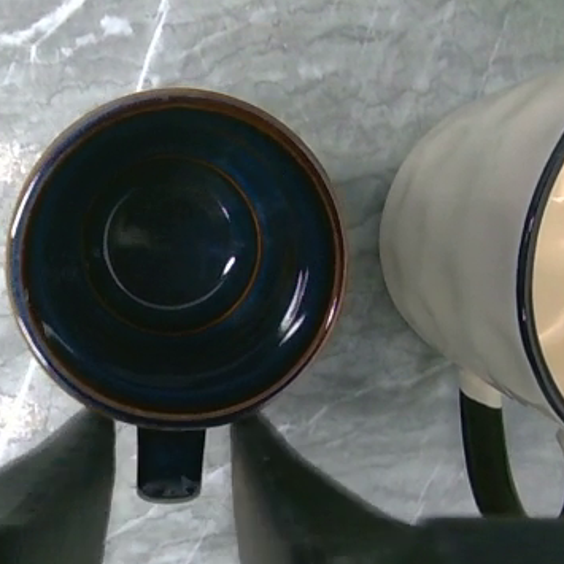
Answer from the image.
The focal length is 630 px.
Q: If the mug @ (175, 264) were slid straight up to the top edge of the photo, would it still be in the left half?
A: yes
Q: With scissors working down from the picture's top, which of the mug or the handle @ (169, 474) do they reach first?
A: the mug
